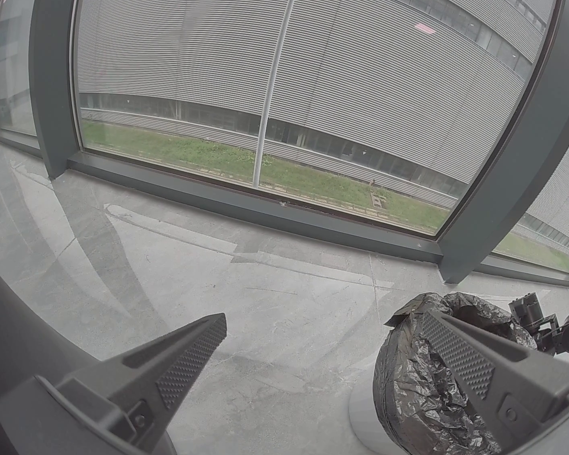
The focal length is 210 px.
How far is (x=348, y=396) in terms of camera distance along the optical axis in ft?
1.02

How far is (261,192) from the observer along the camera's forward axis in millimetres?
627

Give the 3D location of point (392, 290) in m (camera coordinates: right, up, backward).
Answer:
(0.281, -0.174, -0.500)

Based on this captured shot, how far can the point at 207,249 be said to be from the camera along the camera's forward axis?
1.687 ft

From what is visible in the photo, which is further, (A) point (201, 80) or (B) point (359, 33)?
(A) point (201, 80)

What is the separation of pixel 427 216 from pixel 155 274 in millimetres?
772

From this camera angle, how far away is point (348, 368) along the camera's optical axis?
35.0 centimetres

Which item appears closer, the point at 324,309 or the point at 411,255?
the point at 324,309

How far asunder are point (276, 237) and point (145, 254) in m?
0.34

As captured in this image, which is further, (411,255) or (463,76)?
(411,255)

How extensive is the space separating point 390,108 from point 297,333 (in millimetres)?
548

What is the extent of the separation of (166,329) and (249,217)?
34.5cm

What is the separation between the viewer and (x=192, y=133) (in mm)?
550

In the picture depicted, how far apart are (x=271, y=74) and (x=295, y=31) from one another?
0.11 meters

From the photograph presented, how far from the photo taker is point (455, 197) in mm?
511

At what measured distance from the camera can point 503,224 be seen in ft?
1.17

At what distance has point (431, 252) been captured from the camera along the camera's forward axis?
56.4 centimetres

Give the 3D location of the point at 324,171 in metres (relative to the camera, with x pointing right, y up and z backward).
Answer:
(0.108, 0.153, -0.554)

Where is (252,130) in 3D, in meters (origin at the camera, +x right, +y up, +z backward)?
(-0.091, 0.250, -0.518)

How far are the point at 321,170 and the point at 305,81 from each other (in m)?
0.24

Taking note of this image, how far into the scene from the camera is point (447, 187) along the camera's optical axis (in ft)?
1.64
